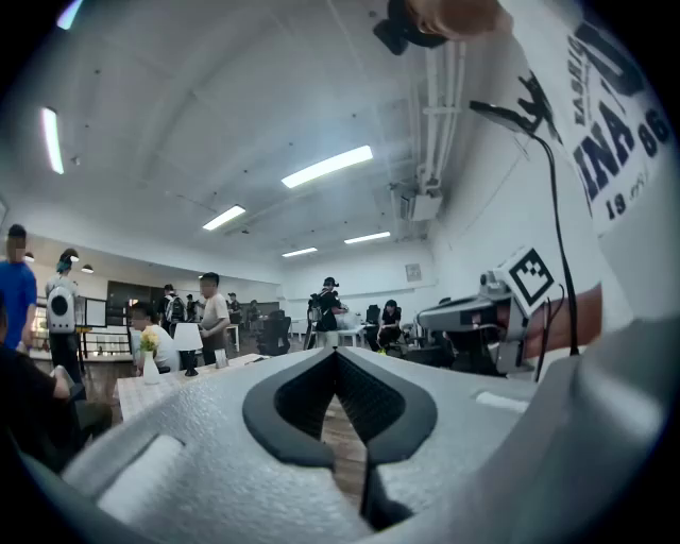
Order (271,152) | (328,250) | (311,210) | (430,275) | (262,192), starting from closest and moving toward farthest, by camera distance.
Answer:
(271,152), (262,192), (311,210), (430,275), (328,250)

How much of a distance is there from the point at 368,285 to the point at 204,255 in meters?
4.980

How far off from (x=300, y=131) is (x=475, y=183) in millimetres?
2645

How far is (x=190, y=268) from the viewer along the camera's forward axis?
10.628ft

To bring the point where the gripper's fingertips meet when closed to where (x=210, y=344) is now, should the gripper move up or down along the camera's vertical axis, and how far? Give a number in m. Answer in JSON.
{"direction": "down", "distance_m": 0.858}

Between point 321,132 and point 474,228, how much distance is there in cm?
277.6

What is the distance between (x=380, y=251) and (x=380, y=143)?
3.522 metres

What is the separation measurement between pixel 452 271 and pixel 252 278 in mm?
5872

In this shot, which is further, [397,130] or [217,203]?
[217,203]

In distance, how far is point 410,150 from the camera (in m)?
2.143

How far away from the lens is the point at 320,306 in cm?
228.9

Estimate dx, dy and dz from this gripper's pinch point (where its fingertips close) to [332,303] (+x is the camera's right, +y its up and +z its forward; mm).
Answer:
(-71, -438, 2243)

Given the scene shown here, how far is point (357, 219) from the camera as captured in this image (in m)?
4.317

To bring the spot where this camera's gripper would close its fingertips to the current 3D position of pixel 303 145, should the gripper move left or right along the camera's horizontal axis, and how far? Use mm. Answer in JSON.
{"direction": "left", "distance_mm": 539}

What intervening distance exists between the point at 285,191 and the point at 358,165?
5.342ft

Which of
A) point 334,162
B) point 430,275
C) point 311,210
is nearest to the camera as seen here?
point 334,162

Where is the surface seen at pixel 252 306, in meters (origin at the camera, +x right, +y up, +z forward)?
(-3.183, -1.382, 5.646)

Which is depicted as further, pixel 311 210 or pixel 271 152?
pixel 311 210

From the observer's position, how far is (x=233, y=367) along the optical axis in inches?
41.60

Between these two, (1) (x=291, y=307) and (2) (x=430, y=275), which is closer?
(2) (x=430, y=275)

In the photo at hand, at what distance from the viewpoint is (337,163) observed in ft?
5.685

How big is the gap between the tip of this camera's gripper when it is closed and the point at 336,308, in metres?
2.362

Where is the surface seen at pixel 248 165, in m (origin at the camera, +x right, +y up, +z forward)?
(-1.600, 1.912, 2.411)

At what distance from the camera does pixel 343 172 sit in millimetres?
2710

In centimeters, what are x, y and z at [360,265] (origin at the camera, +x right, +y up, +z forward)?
(82.9, 17.5, 542.6)

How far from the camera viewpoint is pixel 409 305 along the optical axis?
15.850 feet

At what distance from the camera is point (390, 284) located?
5.080 m
